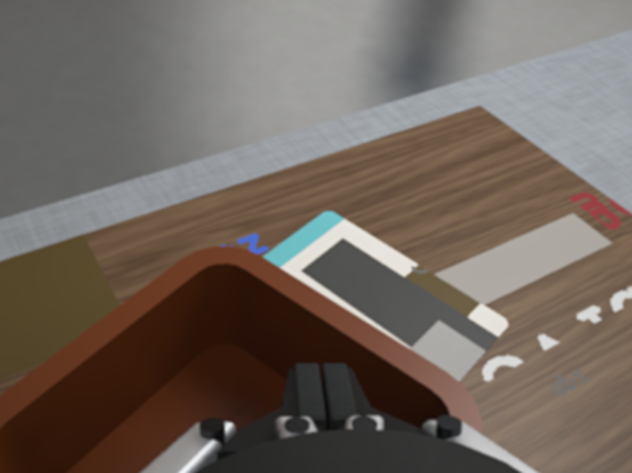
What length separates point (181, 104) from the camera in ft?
5.597

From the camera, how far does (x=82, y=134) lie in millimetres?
1579

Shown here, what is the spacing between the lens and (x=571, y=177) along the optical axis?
31.7 cm

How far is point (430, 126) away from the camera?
33.8cm

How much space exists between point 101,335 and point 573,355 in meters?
0.161

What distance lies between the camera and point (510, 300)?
25.8 cm

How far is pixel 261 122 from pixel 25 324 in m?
1.480

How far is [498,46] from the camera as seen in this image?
206.5cm

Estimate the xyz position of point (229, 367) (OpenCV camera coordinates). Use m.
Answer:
(-0.029, 0.043, 0.221)

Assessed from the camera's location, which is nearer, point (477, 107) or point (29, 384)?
point (29, 384)

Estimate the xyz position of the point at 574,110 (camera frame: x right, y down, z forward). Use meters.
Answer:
(0.136, -0.067, 0.361)

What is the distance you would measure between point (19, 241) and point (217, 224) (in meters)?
0.078

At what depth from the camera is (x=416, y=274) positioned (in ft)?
0.861

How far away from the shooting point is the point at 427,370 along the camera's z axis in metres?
0.180

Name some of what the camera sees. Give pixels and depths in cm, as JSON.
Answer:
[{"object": "card", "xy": [390, 292], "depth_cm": 25.4}, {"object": "tray", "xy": [165, 385], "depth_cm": 21.4}]

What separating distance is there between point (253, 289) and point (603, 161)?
0.680 ft
